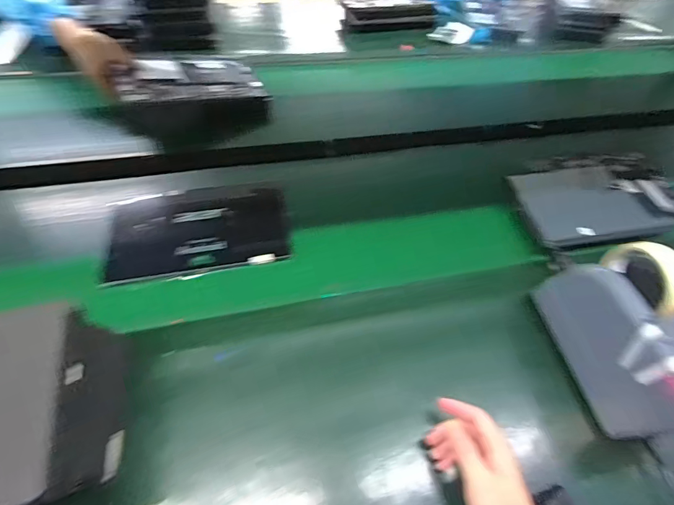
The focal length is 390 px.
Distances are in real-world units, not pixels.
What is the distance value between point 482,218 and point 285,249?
1.000ft

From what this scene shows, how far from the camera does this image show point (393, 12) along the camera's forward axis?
3.587 ft

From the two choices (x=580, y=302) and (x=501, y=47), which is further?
(x=501, y=47)

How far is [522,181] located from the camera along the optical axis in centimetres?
67.8

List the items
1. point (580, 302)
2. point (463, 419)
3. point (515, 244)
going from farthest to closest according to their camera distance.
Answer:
point (515, 244) > point (580, 302) > point (463, 419)

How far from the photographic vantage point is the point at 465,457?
370 mm

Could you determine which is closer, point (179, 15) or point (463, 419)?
point (463, 419)

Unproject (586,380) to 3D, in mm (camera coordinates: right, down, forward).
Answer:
(296, 152, 442)

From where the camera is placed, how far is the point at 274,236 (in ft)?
1.95

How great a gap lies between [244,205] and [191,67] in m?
0.36

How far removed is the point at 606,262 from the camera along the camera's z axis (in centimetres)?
45.3

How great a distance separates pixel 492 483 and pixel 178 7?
105.9cm

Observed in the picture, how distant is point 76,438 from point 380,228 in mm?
465

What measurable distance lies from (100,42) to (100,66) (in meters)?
0.04

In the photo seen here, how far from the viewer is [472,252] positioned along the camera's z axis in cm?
60.1

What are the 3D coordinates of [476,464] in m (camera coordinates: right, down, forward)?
(0.133, 0.202, 0.363)

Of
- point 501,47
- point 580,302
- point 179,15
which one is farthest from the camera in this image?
point 501,47

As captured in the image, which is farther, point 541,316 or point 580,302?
point 541,316

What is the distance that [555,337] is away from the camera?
0.49m

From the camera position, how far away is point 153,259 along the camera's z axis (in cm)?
56.6

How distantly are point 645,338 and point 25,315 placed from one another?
652 mm

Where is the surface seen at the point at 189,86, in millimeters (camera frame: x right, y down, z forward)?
(-276, -314, 764)

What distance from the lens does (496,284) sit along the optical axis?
1.826 feet
